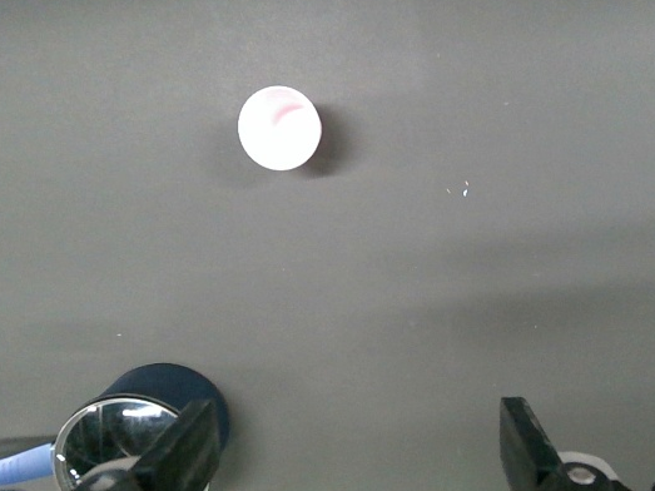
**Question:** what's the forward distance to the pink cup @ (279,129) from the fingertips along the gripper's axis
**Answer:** about 32.0 cm

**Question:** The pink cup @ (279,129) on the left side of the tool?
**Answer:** yes

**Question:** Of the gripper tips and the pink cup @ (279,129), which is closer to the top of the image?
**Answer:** the pink cup @ (279,129)

